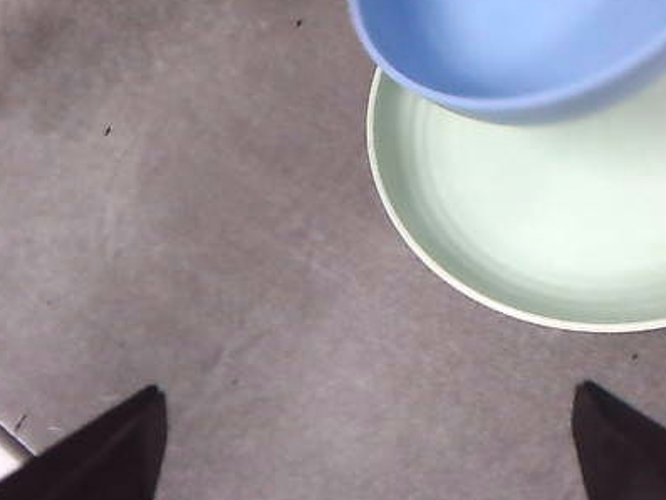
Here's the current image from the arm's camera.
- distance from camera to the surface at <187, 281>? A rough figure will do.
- ~15 inches
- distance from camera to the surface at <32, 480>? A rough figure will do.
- ~4 inches
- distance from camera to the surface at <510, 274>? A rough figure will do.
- ~13 inches
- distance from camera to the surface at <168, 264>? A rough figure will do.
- ~15 inches
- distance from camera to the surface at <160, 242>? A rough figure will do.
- ~15 inches
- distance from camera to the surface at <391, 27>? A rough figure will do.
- ~10 inches
